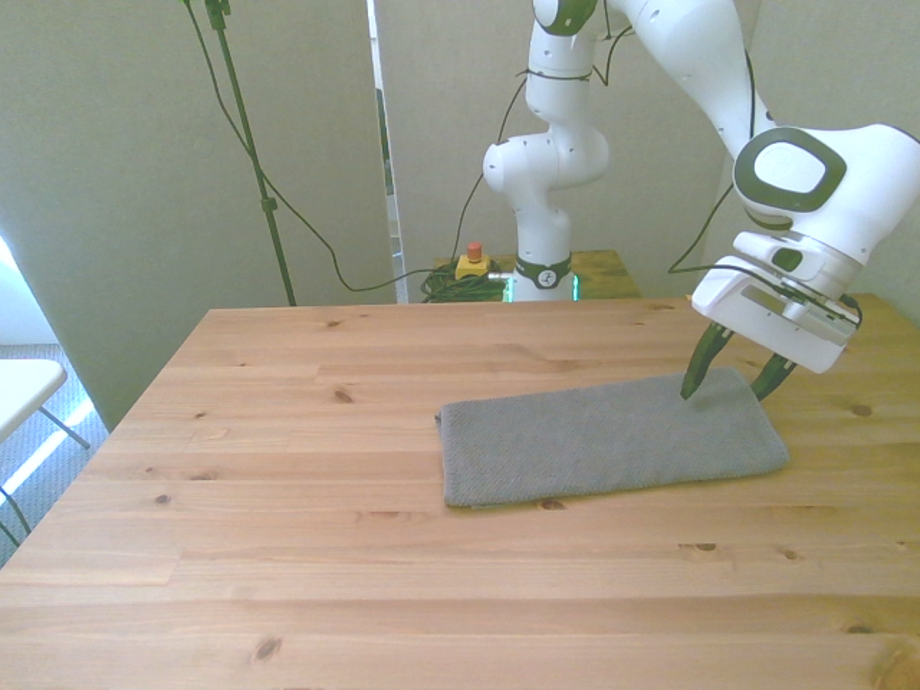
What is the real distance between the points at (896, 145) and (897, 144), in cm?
0.2
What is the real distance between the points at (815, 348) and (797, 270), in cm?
11.9
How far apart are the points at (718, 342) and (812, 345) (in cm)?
11.5
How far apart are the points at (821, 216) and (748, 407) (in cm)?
23.6
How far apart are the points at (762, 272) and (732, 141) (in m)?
0.24
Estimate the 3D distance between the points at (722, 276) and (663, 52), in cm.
29.8
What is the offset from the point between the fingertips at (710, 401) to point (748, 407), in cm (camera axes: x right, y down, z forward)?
4.4, 0.7, -0.4
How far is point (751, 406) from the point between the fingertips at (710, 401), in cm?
4.8
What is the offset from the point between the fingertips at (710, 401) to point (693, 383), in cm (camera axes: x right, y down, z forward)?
-3.3, -2.5, -2.7
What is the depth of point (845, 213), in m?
0.58
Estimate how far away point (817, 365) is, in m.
0.67
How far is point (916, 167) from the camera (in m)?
0.56
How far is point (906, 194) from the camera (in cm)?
56.8
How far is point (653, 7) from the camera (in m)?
0.68
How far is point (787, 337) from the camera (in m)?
0.65
